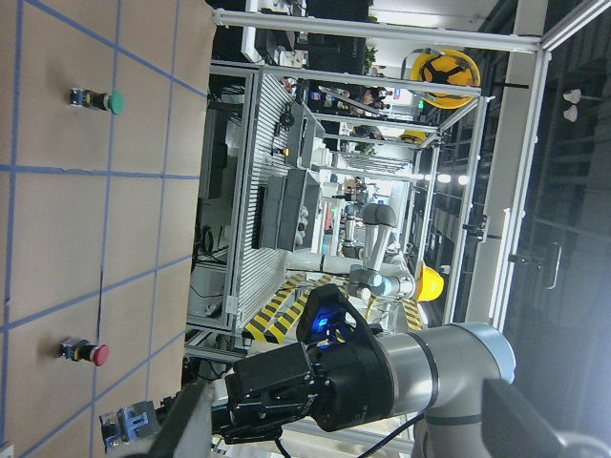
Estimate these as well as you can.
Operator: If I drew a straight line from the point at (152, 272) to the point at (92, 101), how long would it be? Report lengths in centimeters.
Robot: 44.4 cm
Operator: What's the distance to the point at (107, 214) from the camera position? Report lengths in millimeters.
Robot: 866 mm
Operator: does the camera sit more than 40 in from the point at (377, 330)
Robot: no
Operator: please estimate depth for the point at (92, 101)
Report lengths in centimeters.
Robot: 74.7 cm
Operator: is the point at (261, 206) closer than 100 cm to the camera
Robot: no
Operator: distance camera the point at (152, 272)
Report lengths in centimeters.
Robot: 105.8 cm
